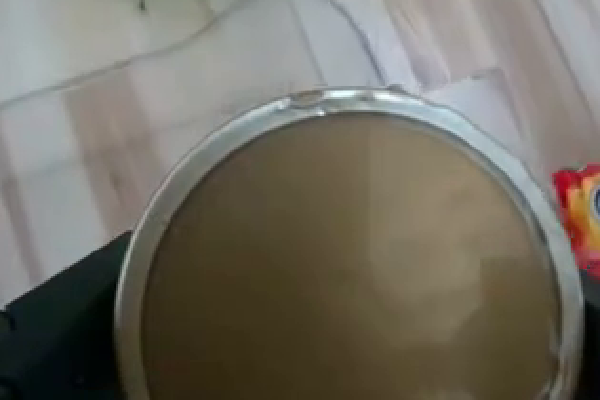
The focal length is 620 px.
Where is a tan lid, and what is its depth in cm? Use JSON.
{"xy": [349, 307], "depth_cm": 7.6}
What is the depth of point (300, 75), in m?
0.328
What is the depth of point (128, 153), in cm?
32.1
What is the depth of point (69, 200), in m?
0.318
